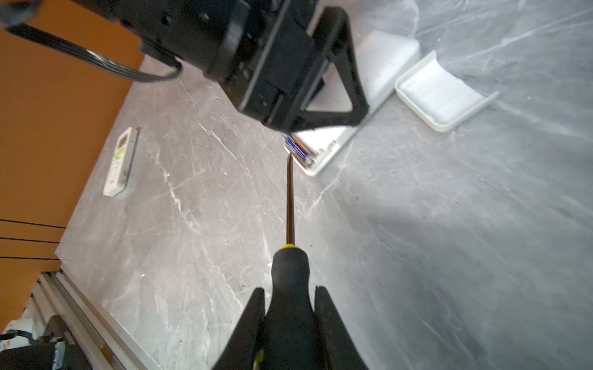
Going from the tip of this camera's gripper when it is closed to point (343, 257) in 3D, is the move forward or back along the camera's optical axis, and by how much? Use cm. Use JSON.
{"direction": "forward", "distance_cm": 6.1}

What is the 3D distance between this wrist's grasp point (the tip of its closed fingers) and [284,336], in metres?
0.028

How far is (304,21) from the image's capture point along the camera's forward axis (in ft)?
0.309

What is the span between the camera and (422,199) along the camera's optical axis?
141 mm

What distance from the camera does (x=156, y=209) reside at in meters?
0.319

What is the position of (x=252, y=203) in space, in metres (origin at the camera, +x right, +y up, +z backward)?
(-0.039, -0.024, -0.220)

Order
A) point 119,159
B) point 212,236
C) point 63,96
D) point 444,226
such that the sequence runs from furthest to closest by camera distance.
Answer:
point 63,96, point 119,159, point 212,236, point 444,226

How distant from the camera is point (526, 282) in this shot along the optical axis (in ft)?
0.348

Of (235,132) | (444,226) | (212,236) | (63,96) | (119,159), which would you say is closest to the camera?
(444,226)

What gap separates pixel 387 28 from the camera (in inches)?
7.96

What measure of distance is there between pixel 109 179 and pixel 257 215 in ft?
1.295

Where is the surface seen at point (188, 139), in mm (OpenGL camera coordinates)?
(-164, 59, -336)

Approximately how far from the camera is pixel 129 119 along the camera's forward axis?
1.719 feet

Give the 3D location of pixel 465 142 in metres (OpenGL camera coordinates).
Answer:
(0.117, 0.023, -0.138)

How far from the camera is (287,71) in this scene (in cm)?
10.2

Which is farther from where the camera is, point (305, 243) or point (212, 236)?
point (212, 236)

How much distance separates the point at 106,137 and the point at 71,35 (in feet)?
0.802

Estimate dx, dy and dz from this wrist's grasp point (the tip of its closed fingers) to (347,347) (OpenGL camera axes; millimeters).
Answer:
(18, 4, 33)

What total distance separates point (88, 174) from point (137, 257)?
42.7cm

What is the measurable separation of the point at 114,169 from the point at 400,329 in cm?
53.1

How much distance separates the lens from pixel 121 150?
0.438 meters

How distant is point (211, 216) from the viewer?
24.7 cm

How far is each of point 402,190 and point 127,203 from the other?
440 millimetres

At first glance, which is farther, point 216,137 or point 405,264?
point 216,137

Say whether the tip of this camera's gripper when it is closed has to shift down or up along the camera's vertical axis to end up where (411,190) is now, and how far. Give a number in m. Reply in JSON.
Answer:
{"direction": "up", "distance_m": 0.043}

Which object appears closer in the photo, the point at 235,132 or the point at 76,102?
the point at 235,132

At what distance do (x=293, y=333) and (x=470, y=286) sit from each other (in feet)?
0.365
